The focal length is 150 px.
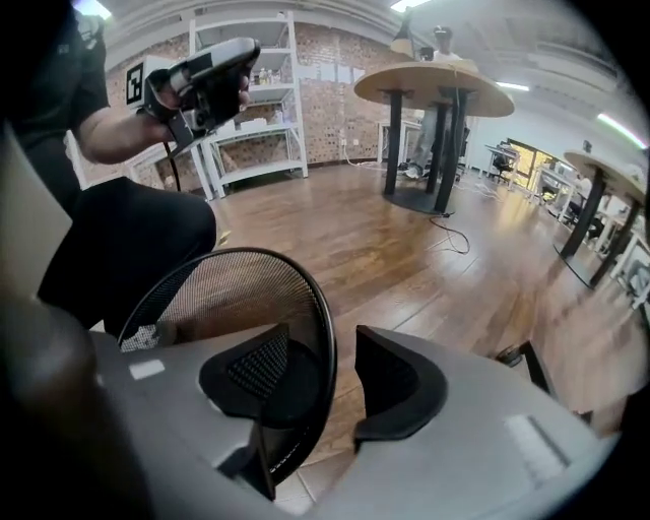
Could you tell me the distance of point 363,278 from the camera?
48.1 cm

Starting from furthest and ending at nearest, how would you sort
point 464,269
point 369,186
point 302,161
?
point 302,161
point 369,186
point 464,269

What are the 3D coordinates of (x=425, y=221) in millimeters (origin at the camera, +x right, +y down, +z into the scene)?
(524, -179, 726)

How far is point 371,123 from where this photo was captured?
1901mm

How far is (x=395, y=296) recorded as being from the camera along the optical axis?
41.7cm

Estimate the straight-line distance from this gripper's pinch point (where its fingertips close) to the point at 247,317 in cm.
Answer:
38.8

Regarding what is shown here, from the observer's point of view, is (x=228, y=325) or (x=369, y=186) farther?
(x=369, y=186)

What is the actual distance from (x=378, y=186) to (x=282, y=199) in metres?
0.791

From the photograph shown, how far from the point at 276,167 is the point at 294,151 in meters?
0.669

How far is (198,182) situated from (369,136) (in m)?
2.535

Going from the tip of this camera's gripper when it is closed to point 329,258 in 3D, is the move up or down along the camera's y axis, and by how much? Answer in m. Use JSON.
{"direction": "up", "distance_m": 0.042}

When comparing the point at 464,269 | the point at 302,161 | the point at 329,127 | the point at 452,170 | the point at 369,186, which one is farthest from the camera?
the point at 329,127

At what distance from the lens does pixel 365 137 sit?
6.617 feet

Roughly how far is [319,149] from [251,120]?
104.1cm

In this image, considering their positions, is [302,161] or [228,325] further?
[302,161]

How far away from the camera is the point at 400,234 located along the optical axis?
0.654 metres

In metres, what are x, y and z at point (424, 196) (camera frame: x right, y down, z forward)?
(0.720, -0.437, 0.982)

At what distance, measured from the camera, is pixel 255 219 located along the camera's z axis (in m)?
0.864

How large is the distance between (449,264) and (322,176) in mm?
1487

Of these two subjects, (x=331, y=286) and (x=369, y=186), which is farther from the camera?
(x=369, y=186)

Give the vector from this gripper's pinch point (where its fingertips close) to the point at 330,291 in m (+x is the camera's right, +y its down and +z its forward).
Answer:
(0.019, 0.057, 0.347)

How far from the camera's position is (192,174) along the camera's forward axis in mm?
1381

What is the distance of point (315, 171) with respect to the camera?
1785mm

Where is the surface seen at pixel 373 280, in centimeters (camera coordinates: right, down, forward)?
(14.8, 8.0, 47.1)

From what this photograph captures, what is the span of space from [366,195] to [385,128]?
200.7 centimetres

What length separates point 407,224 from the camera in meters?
0.707

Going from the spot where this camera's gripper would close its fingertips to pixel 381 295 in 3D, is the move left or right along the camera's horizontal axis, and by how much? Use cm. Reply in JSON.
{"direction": "right", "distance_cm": 16.7}
